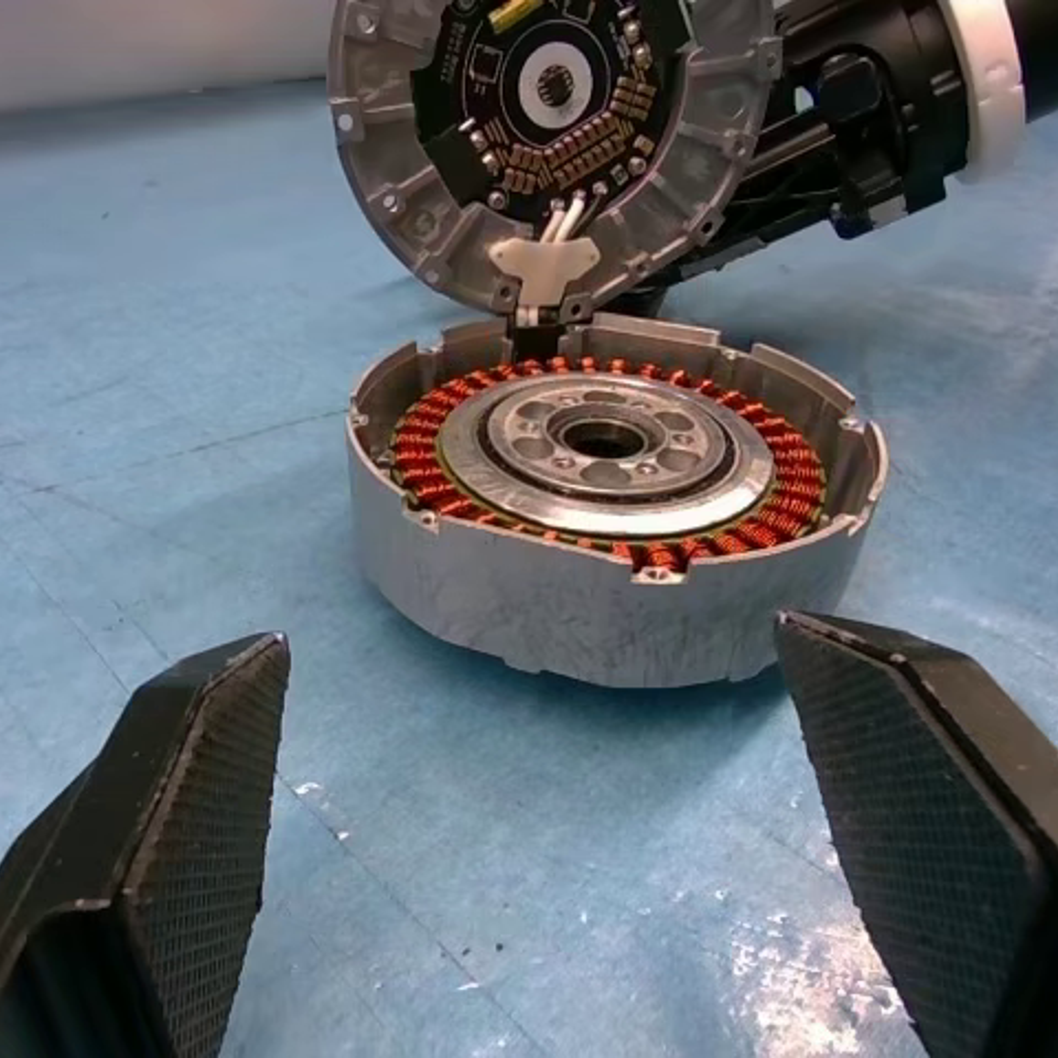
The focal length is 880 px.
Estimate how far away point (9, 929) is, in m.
0.060
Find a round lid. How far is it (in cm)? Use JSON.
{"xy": [541, 153], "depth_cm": 16.9}
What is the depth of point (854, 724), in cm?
8.7
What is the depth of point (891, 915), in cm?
8.2
